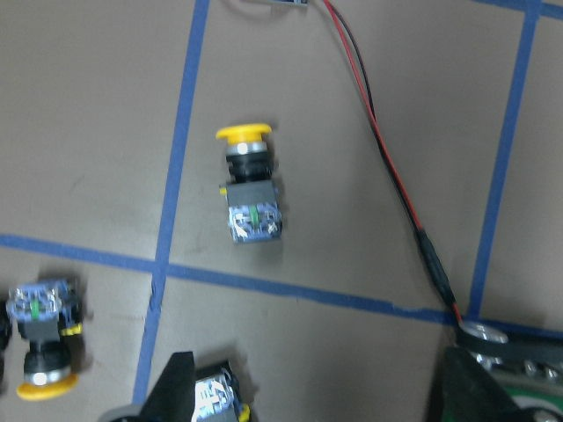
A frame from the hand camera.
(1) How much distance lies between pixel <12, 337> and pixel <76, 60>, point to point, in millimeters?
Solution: 211 mm
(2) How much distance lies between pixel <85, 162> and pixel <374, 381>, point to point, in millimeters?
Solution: 272 mm
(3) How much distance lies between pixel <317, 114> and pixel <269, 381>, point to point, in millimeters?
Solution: 204 mm
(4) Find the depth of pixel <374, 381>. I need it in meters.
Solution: 0.312 m
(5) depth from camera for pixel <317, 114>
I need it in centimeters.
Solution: 30.3 cm
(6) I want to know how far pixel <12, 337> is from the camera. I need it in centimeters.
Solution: 30.4 cm
